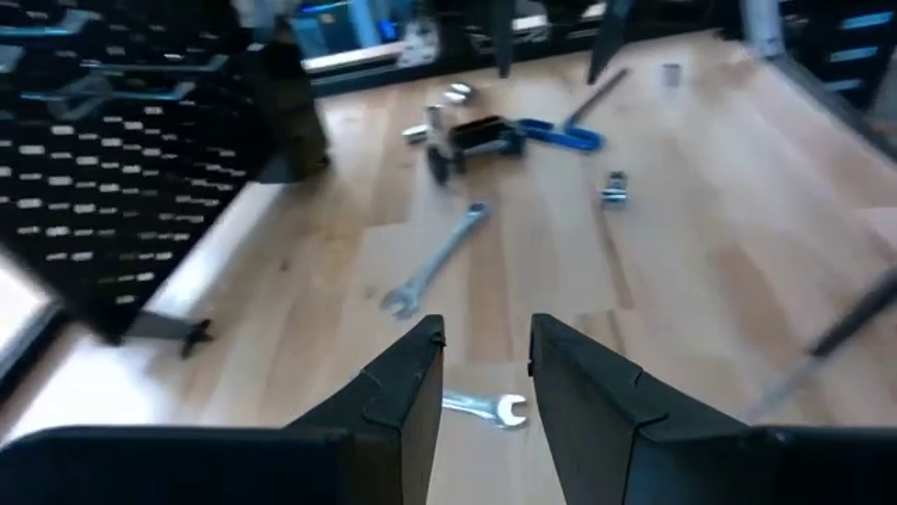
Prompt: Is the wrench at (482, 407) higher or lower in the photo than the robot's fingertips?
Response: Lower

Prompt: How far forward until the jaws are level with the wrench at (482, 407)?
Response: 13.4 cm

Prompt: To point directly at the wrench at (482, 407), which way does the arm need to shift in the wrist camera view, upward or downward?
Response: Down

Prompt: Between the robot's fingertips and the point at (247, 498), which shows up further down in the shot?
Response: The point at (247, 498)

